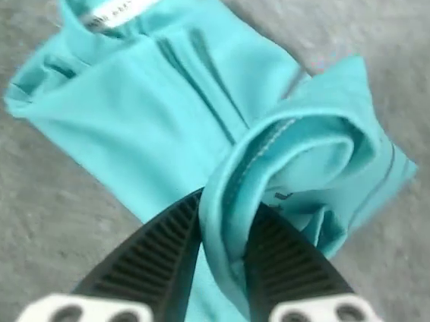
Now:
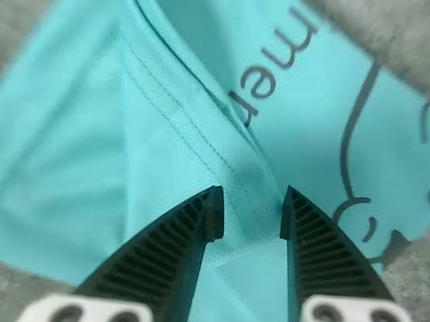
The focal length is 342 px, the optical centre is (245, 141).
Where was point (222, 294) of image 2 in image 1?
hidden
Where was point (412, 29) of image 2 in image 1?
[335, 42]
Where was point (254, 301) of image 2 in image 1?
hidden
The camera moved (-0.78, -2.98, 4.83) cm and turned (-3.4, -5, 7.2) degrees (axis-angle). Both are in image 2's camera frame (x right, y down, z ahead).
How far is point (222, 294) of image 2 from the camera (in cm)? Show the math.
Match in image 1: hidden, so can't triangulate
Depth ≈ 15.7 cm
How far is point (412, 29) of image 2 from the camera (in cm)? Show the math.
Match in image 1: (335, 42)
Lens distortion: small
With the camera's turn undone = (335, 42) rotated by (3.4, 5, -7.2) degrees = (355, 4)
Shift in x = 355 − 412 = -57 px
Pixels from centre = 355 − 245 = 110 px
Depth = (focal length × move right − pixels from centre × move ahead) / shift = (342 × (-0.78) − 110 × 4.83) / (-57) = (-266.76 − 531.3) / (-57) = -798.06 / (-57) = 14.0 cm
